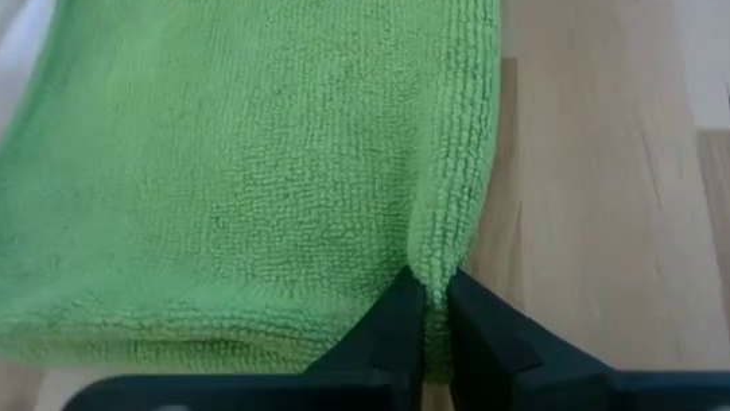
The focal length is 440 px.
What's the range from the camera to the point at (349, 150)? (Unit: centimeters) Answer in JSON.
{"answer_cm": 13}

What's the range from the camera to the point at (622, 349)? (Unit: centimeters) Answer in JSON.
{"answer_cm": 9}

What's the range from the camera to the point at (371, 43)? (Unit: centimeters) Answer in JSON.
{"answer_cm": 14}

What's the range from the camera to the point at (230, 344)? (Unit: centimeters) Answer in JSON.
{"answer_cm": 11}

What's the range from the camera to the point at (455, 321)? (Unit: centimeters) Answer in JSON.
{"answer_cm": 8}

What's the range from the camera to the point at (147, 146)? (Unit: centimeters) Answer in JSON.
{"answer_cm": 15}

